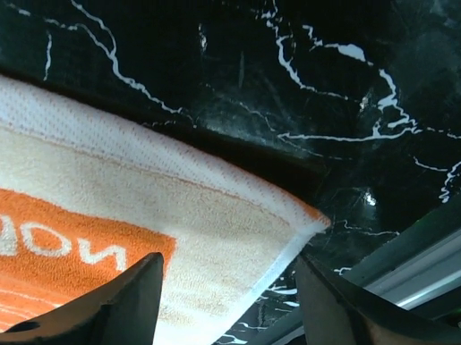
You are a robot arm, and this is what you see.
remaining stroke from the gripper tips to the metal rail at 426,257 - 0.016 metres.
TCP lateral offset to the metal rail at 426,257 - Right: 0.100 metres.
